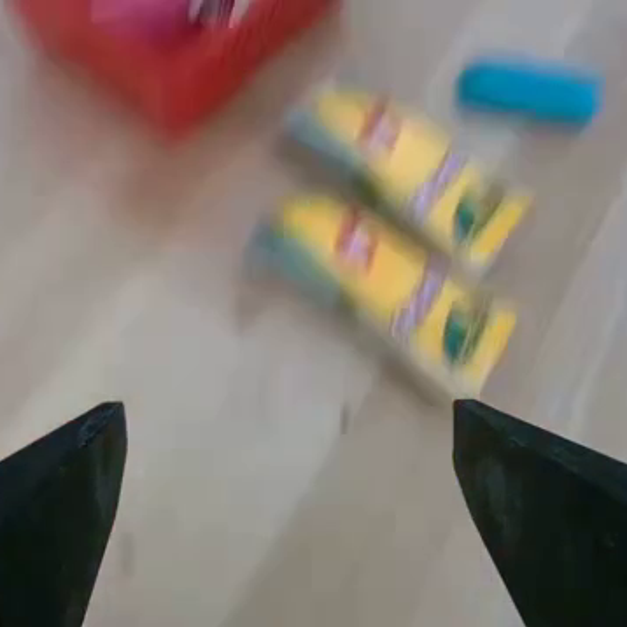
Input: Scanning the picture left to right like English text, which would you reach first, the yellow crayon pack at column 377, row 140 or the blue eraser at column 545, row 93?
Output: the yellow crayon pack
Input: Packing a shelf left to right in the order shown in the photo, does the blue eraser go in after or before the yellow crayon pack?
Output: after
